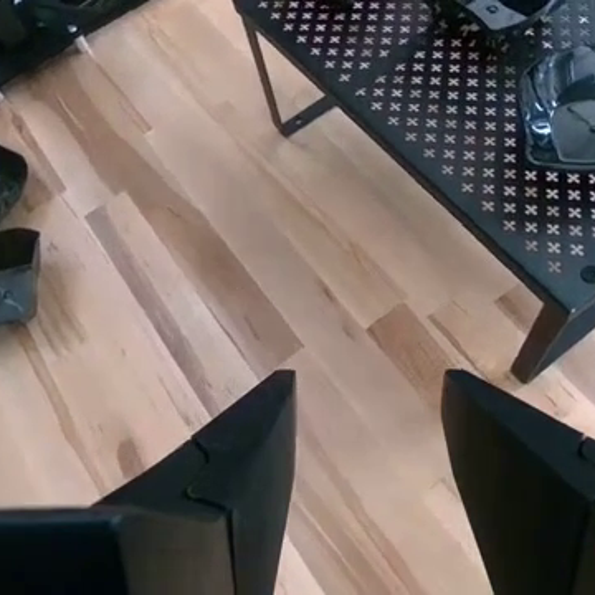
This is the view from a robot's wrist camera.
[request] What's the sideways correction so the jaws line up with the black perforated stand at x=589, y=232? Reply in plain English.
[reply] Taken left-right from the claw, the black perforated stand at x=589, y=232 is located 12.6 centimetres to the right.
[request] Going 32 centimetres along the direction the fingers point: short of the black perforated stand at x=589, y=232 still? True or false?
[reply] false
